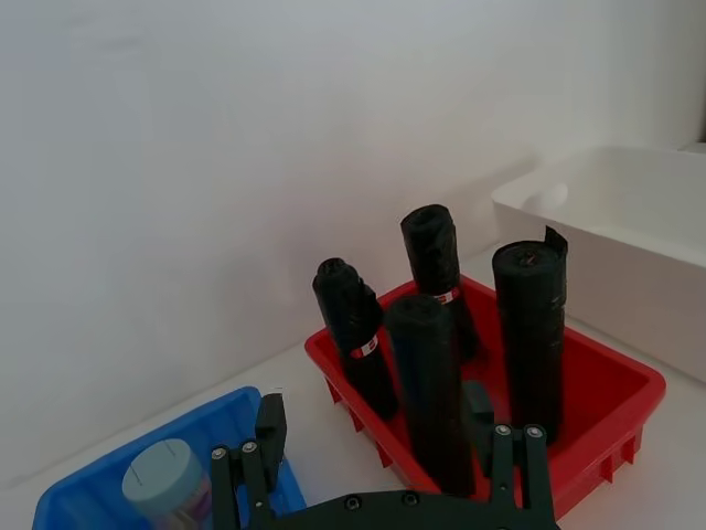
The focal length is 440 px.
(1) Where along the depth axis is pixel (189, 151), counting from the camera? (in inches)
Solution: 16.2 inches
(2) Is pixel (210, 30) farther from the camera than pixel (429, 201), or is it the other way around?
Solution: pixel (429, 201)
(3) Is pixel (475, 93) more remote from the camera than pixel (334, 464)? Answer yes or no.
Solution: yes
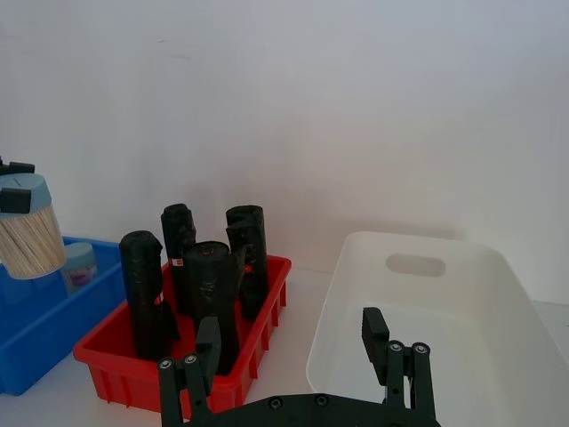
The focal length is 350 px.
(4) Where along the depth axis is pixel (258, 127), counting from the camera? (in inches)
Solution: 21.9 inches
(5) Is pixel (367, 62) farther from the camera than pixel (303, 182), or is it the other way around?
Solution: pixel (303, 182)
(6) Is pixel (500, 131) more remote from the camera than pixel (193, 184)? Answer yes or no.
Solution: no
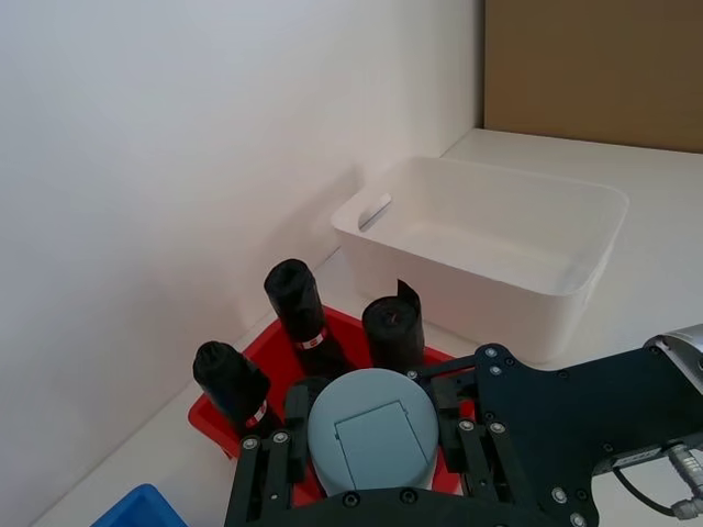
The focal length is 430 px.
(7) Where along the depth axis is pixel (605, 133), counting from the camera? (in inches)
Solution: 31.4 inches
(8) Is pixel (599, 19) farther from the camera than pixel (127, 329), or is it the other way around?
Solution: pixel (599, 19)
(9) Is pixel (99, 214) more remote from the camera than pixel (398, 305)? Answer yes or no.
Solution: yes
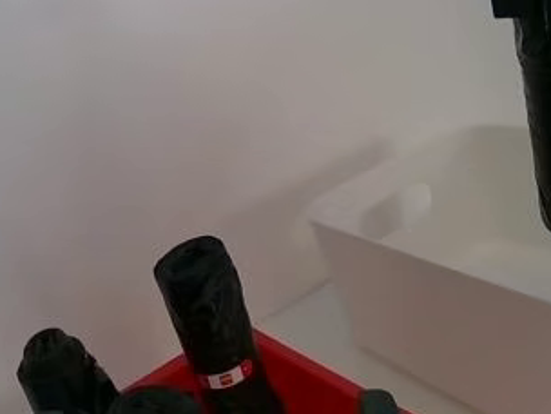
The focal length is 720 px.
(10) Where along the depth axis is pixel (252, 396), counting from the camera? (in inches)
Solution: 17.0 inches
(11) Is pixel (138, 405) farther from the camera than pixel (517, 227), or is it the other way around?
Solution: pixel (517, 227)
(12) Is pixel (515, 135) more remote from the camera than pixel (51, 371)? Answer yes or no.
Solution: yes
